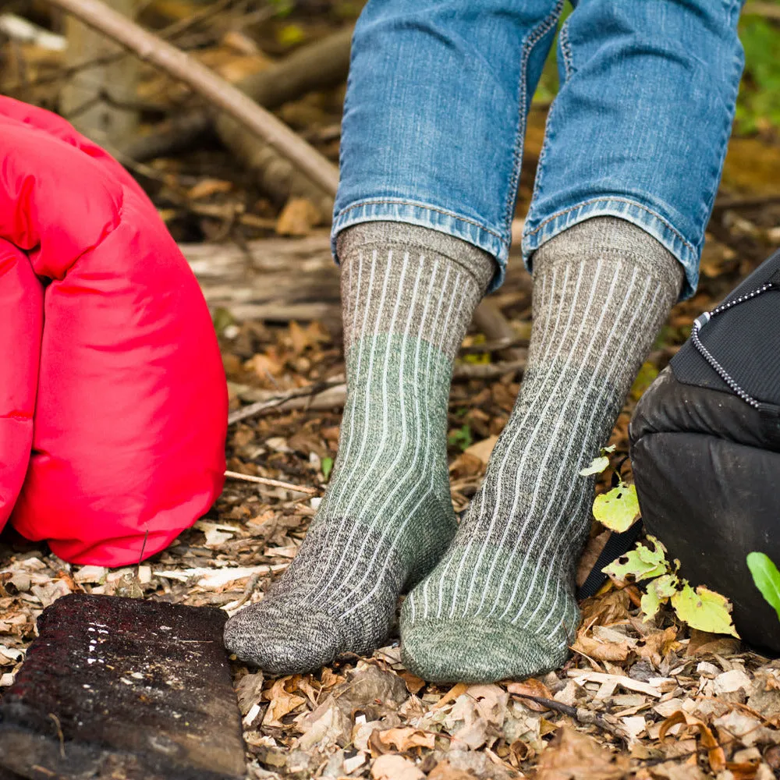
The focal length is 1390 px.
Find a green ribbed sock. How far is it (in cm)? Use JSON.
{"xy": [544, 463], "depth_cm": 87.8}
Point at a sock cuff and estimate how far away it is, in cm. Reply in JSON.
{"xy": [419, 242], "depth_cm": 92.7}
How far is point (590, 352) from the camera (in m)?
0.89
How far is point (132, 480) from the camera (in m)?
0.93
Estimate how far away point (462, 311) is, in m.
0.95
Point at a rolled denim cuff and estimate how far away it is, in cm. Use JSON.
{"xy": [627, 214], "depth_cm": 89.3}
